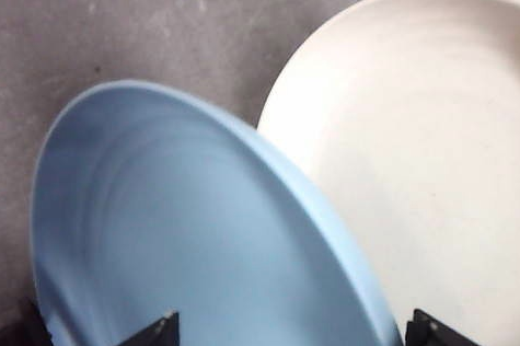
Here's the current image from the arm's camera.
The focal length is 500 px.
1. On the wrist camera, does the arm need to shift up or down to be pointed dead at the cream-white plate seen at [463, 122]?
Up
2. The gripper needs to line up with the cream-white plate seen at [463, 122]; what side-to-side move does that take? [cm]
Right: 8 cm
3. sideways and vertical correction to aim the gripper at the blue plate seen at [169, 209]? [cm]
Left: 5 cm / up: 1 cm
4. What forward advance puts the fingertips level with the cream-white plate seen at [463, 122]? [cm]
11 cm
